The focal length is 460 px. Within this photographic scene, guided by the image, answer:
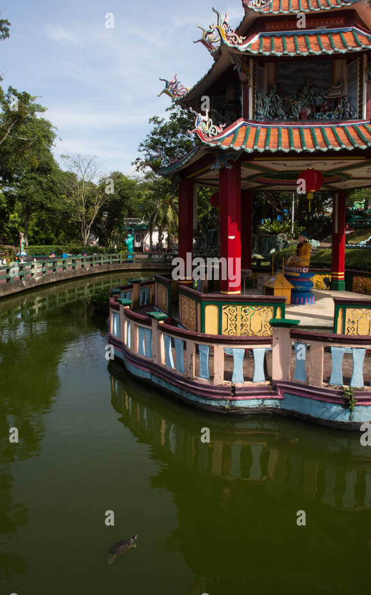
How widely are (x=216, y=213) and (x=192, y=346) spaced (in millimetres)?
17422

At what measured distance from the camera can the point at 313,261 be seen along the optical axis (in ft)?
92.5

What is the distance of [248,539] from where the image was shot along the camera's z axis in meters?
4.89

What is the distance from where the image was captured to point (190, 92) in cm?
1235

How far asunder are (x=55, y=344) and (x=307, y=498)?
9552mm

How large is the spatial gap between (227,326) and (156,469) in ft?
9.02

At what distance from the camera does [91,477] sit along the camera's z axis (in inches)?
244

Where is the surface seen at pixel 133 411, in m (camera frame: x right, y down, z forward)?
(-0.95, 2.11, 8.52)

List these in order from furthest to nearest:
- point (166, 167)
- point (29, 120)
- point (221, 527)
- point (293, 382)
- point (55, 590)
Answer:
point (29, 120) → point (166, 167) → point (293, 382) → point (221, 527) → point (55, 590)

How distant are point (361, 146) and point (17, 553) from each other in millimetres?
8429

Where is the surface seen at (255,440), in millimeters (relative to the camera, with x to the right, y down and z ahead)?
(1105, 2250, 7086)

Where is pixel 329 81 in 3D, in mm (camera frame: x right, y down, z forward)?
(3205, -4803, 10043)

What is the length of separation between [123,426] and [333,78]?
8591mm

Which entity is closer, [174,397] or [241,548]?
[241,548]

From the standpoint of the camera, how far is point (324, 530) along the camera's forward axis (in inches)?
197

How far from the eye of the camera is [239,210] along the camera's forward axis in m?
9.25

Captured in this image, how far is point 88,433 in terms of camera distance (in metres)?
7.58

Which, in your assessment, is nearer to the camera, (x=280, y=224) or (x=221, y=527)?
(x=221, y=527)

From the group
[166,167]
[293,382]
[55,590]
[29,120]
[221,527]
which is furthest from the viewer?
[29,120]

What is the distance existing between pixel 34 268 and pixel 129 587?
82.8ft

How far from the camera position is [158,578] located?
4.35m

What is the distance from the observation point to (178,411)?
27.3ft

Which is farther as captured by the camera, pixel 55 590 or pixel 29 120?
pixel 29 120
